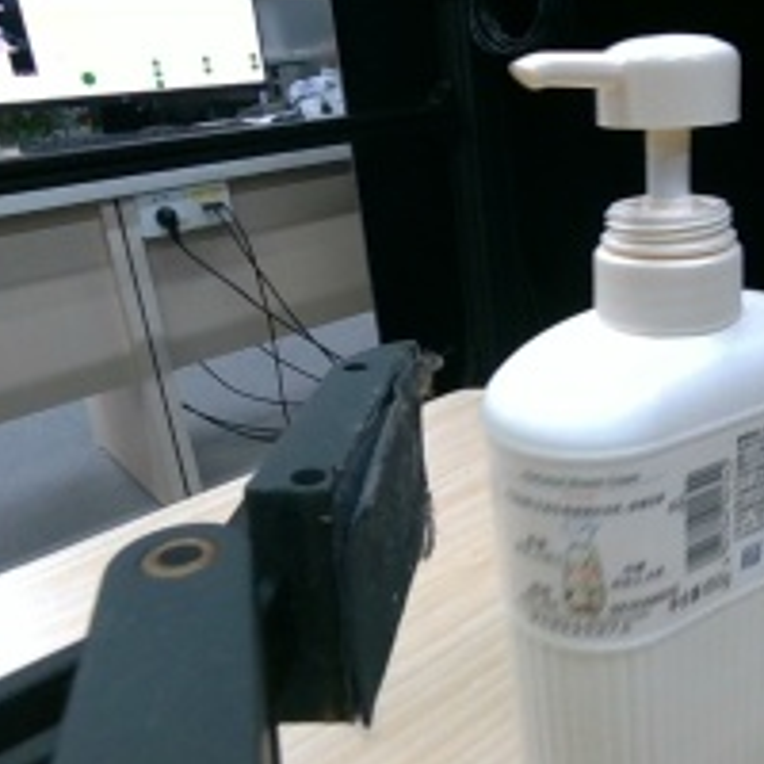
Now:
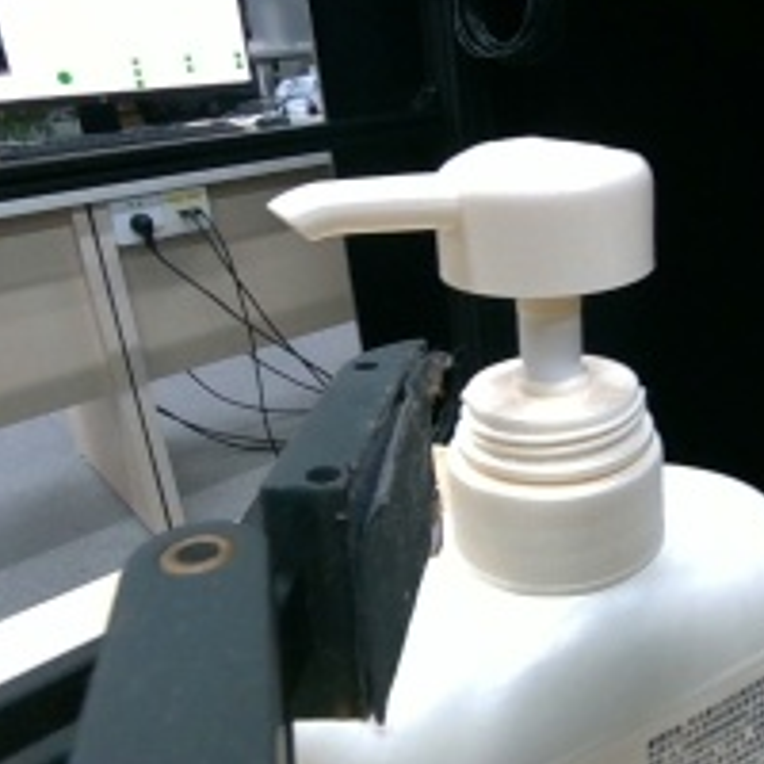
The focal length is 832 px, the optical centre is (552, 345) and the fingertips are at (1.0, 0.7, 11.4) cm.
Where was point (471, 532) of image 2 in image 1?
[608, 299]
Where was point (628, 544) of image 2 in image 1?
[721, 304]
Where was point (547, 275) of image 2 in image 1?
[674, 114]
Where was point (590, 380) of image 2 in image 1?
[693, 199]
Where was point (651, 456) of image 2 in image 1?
[735, 252]
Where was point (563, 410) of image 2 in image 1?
[674, 212]
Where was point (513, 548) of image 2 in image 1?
[641, 302]
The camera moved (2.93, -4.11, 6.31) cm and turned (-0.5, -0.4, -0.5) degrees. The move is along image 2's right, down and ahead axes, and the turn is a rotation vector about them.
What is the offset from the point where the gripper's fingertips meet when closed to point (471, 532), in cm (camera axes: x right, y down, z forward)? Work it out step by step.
Match in image 1: (608, 299)
Lens distortion: small
Without the rotation = (608, 299) rotated by (0.5, 0.4, 0.5) degrees = (614, 292)
Parallax in y = 292 - 532 = -240 px
Pixels from centre = 292 - 345 = -53 px
Depth = (focal length * move down - pixels from centre * move ahead) / parallax = (832 * (-4.11) - (-53) * 6.31) / (-240) = (-3419.52 - (-334.43)) / (-240) = -3085.09 / (-240) = 12.9 cm
Right of the camera = (x - centre x) * depth / focal length = (471 - 552) * 12.9 / 832 = -1.3 cm
Down from the camera = (y - centre y) * depth / focal length = (532 - 345) * 12.9 / 832 = 2.9 cm
From the fingertips = (right, down, depth) - fingertips = (-1.3, 2.9, 12.9) - (1.0, 0.7, 11.4) = (-2.3, 2.2, 1.5) cm
Would the fingertips close on that exact spot? no
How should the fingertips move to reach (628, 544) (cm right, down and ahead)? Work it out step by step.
Match in image 1: (721, 304)
Lens distortion: small
Without the rotation = (721, 304) rotated by (0.5, 0.4, 0.5) degrees = (728, 298)
Parallax in y = 298 - 544 = -246 px
Pixels from centre = 298 - 345 = -47 px
Depth = (focal length * move down - pixels from centre * move ahead) / parallax = (832 * (-4.11) - (-47) * 6.31) / (-246) = (-3419.52 - (-296.57)) / (-246) = -3122.95 / (-246) = 12.7 cm
Right of the camera = (x - centre x) * depth / focal length = (628 - 552) * 12.7 / 832 = 1.2 cm
Down from the camera = (y - centre y) * depth / focal length = (544 - 345) * 12.7 / 832 = 3.0 cm
From the fingertips = (right, down, depth) - fingertips = (1.2, 3.0, 12.7) - (1.0, 0.7, 11.4) = (0.2, 2.3, 1.3) cm
Would the fingertips close on that exact spot? no
